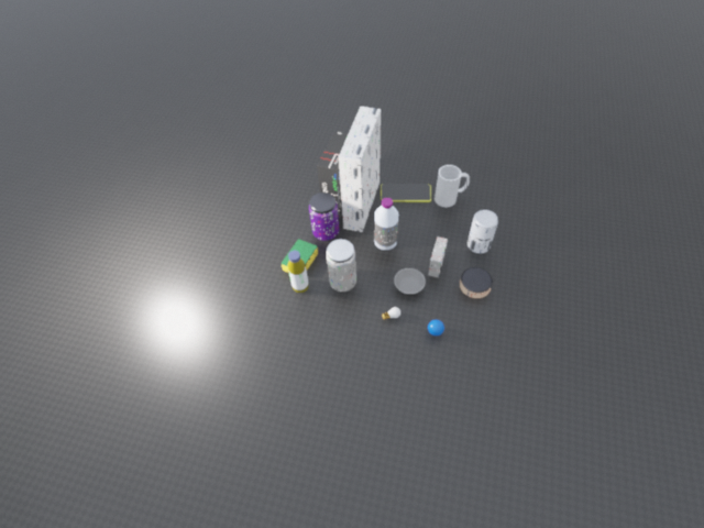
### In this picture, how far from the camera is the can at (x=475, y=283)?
1.32 metres

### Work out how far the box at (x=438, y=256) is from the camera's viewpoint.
1.33 metres

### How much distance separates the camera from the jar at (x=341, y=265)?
1.26 metres

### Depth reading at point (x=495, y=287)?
1.35 metres

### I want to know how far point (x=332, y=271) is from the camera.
1.29 metres

